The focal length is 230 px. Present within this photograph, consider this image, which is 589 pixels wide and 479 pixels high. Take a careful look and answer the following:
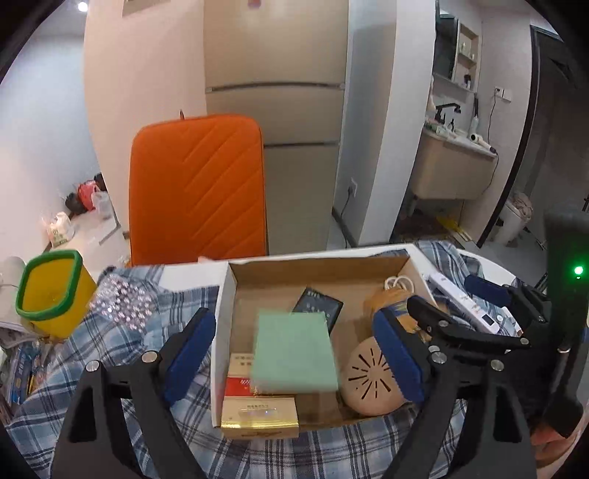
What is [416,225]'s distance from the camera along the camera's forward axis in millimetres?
1720

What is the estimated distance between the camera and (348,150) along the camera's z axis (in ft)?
4.376

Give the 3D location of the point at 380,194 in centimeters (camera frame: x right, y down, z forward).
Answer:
(47.6, -29.9, 117.0)

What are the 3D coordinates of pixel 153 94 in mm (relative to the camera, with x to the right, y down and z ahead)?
(-815, -893, 886)

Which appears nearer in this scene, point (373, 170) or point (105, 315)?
point (105, 315)

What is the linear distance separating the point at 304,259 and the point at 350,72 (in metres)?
1.384

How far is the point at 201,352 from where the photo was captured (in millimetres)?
93

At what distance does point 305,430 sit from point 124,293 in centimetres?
26.9

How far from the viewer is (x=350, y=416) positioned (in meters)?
0.172

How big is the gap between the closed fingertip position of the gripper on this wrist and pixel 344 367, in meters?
0.121

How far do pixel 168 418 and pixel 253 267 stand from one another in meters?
0.226

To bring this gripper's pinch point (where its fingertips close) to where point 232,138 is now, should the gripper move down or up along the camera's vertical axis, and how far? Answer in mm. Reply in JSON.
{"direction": "up", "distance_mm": 243}

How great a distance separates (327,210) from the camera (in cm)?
109.2

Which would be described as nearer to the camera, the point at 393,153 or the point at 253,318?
the point at 253,318

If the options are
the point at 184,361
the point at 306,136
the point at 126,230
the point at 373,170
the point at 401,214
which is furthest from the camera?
the point at 401,214

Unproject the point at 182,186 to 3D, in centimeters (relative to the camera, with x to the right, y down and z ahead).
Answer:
(-24.3, -13.4, 43.6)

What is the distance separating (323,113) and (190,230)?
0.651 meters

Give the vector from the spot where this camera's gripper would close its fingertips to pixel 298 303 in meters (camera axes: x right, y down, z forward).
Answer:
(0.005, 0.025, 0.113)

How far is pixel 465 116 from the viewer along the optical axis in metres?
1.245

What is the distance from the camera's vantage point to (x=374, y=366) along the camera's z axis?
0.595ft

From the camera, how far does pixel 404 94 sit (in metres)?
0.786

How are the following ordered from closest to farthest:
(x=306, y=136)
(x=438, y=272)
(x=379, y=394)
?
(x=379, y=394) → (x=438, y=272) → (x=306, y=136)

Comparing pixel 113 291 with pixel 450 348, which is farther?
pixel 113 291

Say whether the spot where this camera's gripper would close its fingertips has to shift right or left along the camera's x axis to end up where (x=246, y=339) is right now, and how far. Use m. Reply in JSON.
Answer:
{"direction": "left", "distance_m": 0.053}

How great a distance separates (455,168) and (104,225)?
2878 mm

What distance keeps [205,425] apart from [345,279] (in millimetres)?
241

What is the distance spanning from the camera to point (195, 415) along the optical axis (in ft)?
0.537
